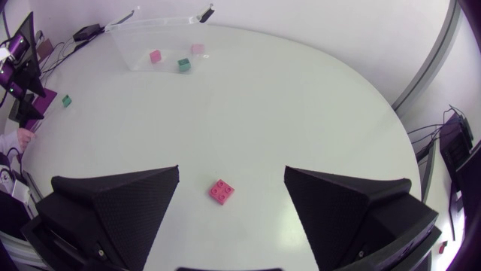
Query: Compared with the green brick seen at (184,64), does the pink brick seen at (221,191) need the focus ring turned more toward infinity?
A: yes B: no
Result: B: no
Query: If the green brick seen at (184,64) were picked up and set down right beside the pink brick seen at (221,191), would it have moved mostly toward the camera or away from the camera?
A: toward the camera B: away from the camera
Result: A: toward the camera
